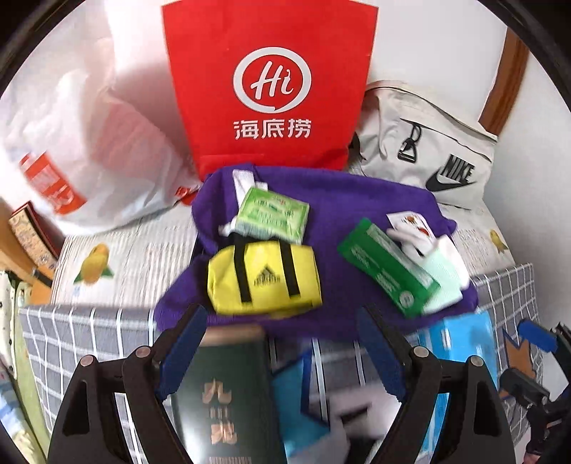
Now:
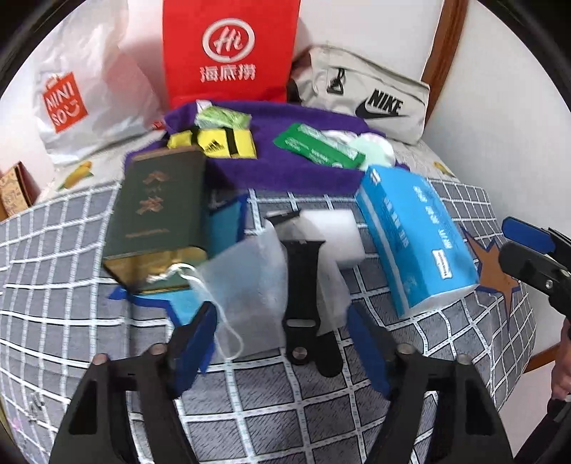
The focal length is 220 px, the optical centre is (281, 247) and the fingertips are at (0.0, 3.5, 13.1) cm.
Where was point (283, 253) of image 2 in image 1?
[347, 446]
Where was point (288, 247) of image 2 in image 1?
[352, 442]
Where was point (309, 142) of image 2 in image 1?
[379, 257]
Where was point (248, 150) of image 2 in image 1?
[310, 286]
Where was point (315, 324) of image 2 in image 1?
out of view
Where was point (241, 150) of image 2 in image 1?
[303, 288]
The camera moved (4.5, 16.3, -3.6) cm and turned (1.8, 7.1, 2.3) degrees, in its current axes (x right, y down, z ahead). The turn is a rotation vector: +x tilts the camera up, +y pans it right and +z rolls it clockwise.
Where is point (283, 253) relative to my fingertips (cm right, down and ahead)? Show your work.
Match in image 1: (347, 446)
Lens distortion: too large to triangulate
Depth by eye: about 15.8 cm
Right of the camera = (x - centre x) * depth / focal length = (283 - 281) * 15.8 / 220 = 0.1 cm
Down from the camera = (y - centre y) * depth / focal length = (253 - 247) * 15.8 / 220 = 0.4 cm
Offset = (right, down, depth) - fingertips = (0.1, 0.4, 15.8) - (0.0, 3.5, 13.1) = (0.1, -3.1, 2.7) cm
Would closing now pinch that exact spot? no
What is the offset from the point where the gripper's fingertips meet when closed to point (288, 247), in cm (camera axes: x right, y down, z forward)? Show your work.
Match in image 1: (352, 442)
Lens distortion: too large to triangulate
Depth by eye: about 15.9 cm
Right of the camera = (x - centre x) * depth / focal length = (288 - 281) * 15.9 / 220 = 0.5 cm
Down from the camera = (y - centre y) * depth / focal length = (247 - 247) * 15.9 / 220 = 0.0 cm
Offset = (right, down, depth) - fingertips = (0.5, 0.0, 15.9) - (0.0, 3.5, 13.1) = (0.5, -3.5, 2.8) cm
Would closing now pinch that exact spot? no
